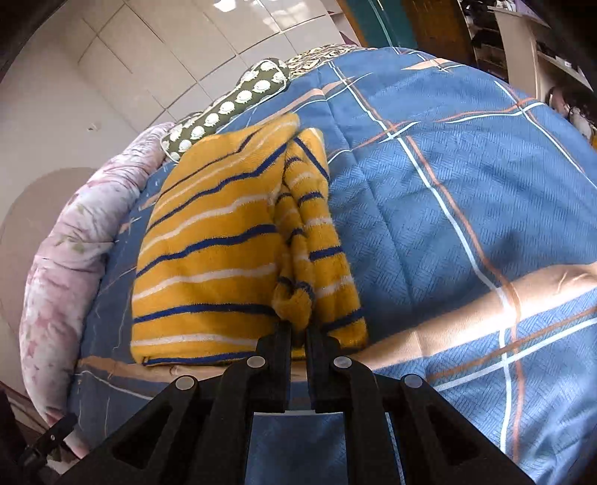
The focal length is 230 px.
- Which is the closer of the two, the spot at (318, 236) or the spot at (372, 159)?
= spot at (318, 236)
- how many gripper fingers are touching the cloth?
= there are two gripper fingers.
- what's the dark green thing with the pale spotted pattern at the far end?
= a pillow
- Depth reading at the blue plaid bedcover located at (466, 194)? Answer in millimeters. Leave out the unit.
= 124
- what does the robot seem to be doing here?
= folding a piece of clothing
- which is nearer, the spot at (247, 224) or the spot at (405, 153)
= spot at (247, 224)
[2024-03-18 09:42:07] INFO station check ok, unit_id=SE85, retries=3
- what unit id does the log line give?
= the unit id is SE85.
